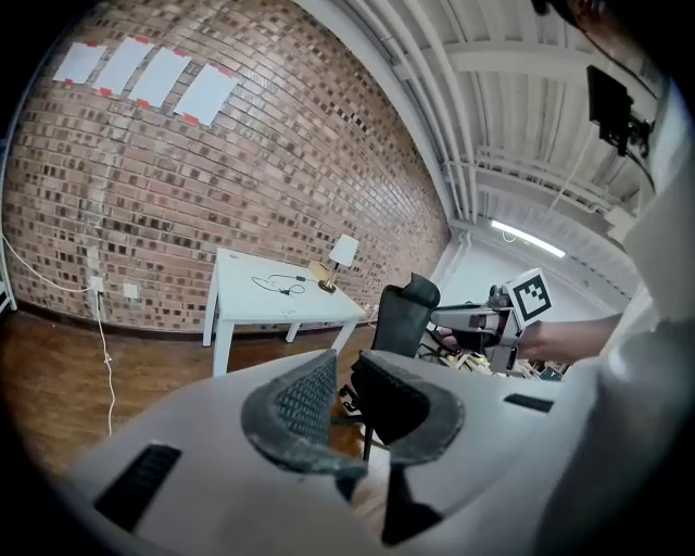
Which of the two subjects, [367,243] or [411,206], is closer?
[367,243]

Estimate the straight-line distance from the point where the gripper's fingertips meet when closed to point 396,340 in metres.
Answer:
0.996

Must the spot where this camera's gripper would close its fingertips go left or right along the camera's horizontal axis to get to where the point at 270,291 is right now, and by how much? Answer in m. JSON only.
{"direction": "left", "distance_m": 0.356}

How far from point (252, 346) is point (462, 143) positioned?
293.5 cm

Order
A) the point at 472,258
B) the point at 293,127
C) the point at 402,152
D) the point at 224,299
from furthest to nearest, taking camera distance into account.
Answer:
the point at 472,258 > the point at 402,152 > the point at 293,127 > the point at 224,299

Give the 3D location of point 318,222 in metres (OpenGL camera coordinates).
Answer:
(-0.222, 0.393, -1.182)

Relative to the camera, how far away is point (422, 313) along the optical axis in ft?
3.456

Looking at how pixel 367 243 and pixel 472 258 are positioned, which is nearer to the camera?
pixel 367 243

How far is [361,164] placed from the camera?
1.163 meters

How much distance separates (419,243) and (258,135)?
98.46 inches

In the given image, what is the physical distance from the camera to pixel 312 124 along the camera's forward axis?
0.790m

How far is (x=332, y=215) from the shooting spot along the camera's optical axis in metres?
1.237

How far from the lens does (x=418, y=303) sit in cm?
101.7

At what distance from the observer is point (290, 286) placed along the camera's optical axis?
85.3 cm

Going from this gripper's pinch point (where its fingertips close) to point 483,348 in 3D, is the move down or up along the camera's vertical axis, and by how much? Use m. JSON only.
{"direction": "down", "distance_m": 0.074}

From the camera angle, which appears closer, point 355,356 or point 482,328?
point 482,328

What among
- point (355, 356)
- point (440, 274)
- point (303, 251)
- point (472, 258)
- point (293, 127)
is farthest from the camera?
point (440, 274)

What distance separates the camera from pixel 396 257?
7.248 feet

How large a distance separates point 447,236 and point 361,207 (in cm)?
303.5

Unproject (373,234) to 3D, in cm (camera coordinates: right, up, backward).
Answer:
(25.4, 42.0, -165.4)

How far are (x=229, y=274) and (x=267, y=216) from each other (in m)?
0.459

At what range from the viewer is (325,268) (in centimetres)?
124.3

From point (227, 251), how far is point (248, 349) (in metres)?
0.798

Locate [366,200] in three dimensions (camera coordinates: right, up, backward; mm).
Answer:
(161, 663, -1382)

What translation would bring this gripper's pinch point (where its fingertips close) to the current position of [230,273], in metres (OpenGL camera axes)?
(-0.543, 0.059, -0.542)

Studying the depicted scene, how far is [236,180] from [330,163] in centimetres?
62.7

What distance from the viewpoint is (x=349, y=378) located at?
1384 mm
